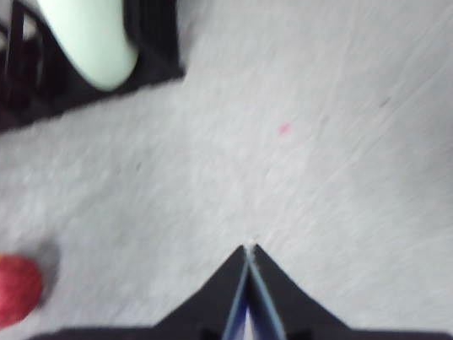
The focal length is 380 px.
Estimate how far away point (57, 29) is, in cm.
27.0
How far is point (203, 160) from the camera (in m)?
0.37
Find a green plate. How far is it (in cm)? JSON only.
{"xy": [84, 26], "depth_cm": 28.5}
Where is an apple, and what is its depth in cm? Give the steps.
Location: (3, 291)
Edges: (8, 254), (8, 326)
Apparent span = 326 − 254 = 72 px
True span ≈ 6.8 cm
Distance from the camera = focal length × true span ÷ apparent span = 380 × 6.8 ÷ 72 = 35.9 cm
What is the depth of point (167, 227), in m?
0.37
